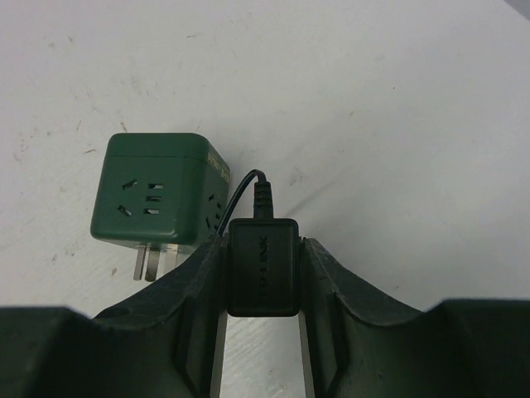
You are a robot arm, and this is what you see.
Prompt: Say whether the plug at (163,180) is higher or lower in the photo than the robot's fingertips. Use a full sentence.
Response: In the photo, the plug at (163,180) appears higher than the robot's fingertips.

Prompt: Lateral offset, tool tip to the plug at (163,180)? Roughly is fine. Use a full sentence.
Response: Measured left/right from the fingertips, the plug at (163,180) sits 2 inches to the left.

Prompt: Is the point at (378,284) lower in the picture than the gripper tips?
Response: Yes.

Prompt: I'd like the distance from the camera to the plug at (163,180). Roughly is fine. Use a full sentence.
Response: The plug at (163,180) appears at a camera distance of 7 inches.

